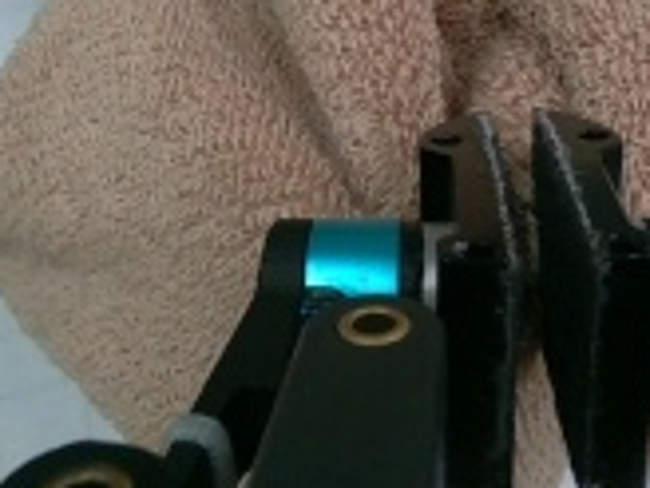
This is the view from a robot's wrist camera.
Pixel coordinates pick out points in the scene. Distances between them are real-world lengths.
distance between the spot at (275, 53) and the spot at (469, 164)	6 cm.
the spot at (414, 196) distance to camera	13 cm.
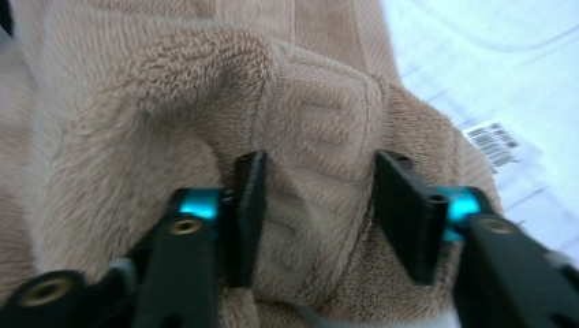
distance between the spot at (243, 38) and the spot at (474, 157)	9 cm.
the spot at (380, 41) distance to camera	16 cm.
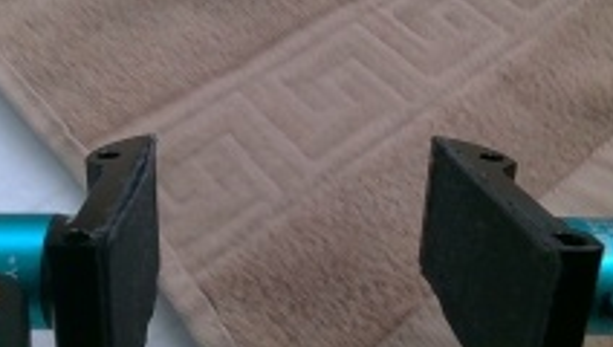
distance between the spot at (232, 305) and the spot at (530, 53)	13 cm.
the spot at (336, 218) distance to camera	16 cm.
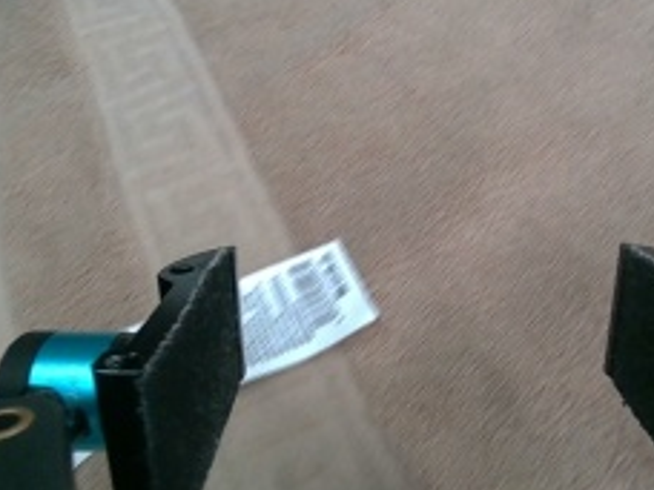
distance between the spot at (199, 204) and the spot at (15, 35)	16 cm.
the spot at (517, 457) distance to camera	15 cm.
